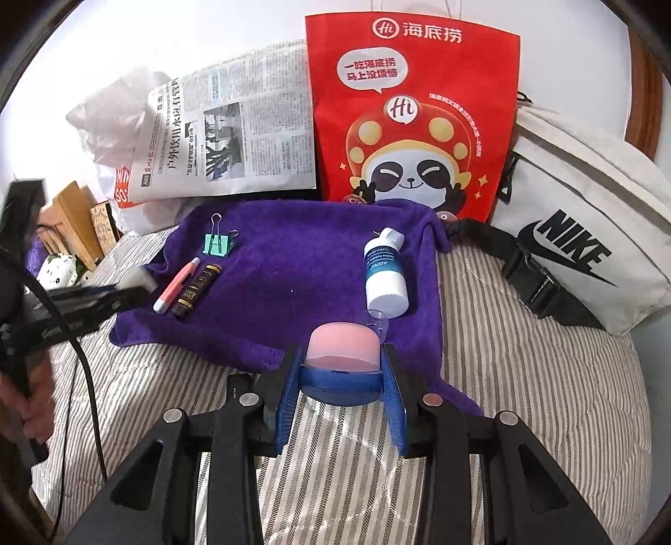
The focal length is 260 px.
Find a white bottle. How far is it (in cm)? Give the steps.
Position in the image: (385, 282)
Opposite edges: (365, 274), (401, 272)
Apparent span = √((401 − 365)² + (274 − 272)²) = 36 px
Real span ≈ 3.2 cm
Depth = focal length × real span / apparent span = 260 × 3.2 / 36 = 23.1 cm
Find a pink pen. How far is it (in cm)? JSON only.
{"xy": [164, 301], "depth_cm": 24.5}
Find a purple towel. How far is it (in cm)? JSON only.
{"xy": [292, 275], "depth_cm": 27.4}
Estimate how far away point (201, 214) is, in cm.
33.5
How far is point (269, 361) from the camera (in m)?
0.178
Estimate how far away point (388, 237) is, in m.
0.278
